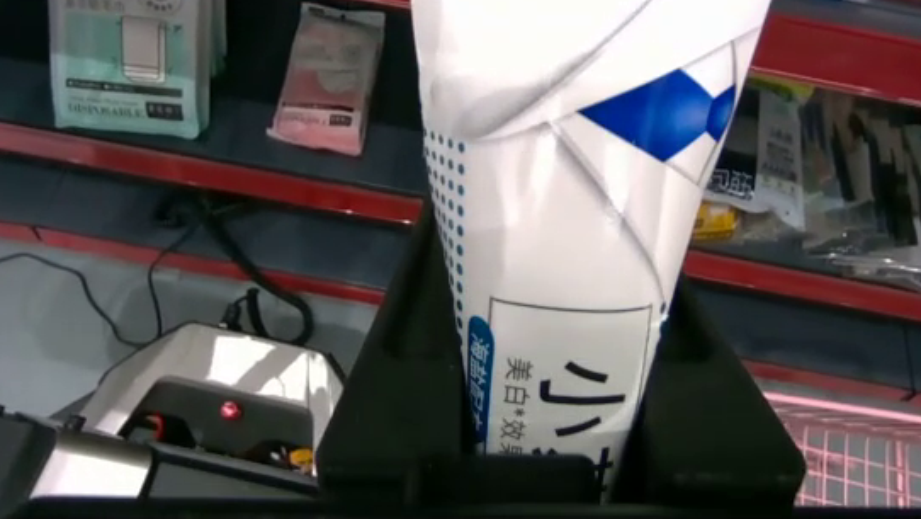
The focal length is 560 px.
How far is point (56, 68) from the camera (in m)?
0.705
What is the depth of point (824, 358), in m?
1.128
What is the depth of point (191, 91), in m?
0.725
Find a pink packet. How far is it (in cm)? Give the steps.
Pixel: (322, 113)
Opposite edges: (288, 69), (373, 85)
Span in the image = √((373 − 288)² + (85 − 69)²) = 86 px
Actual span ≈ 11.7 cm
Depth = focal length × actual span / span in the image = 560 × 11.7 / 86 = 76.2 cm
